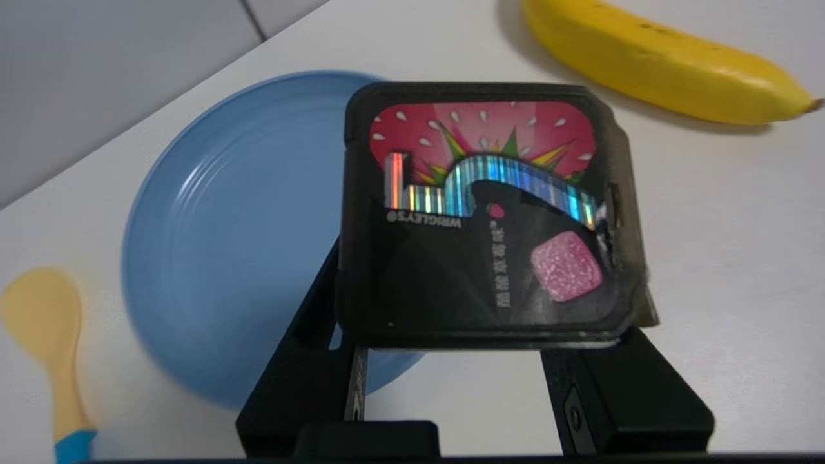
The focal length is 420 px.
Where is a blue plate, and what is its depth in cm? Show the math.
Position in the image: (233, 227)
Edge pixels: (156, 361), (315, 72)
Size in pixels = sqrt((315 - 156)^2 + (361 - 72)^2) = 330 px
Real size ≈ 19.9 cm
Depth = focal length * real size / size in pixels = 420 * 19.9 / 330 = 25.3 cm
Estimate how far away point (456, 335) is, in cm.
7.5
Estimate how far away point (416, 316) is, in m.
0.076
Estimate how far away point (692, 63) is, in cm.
22.8
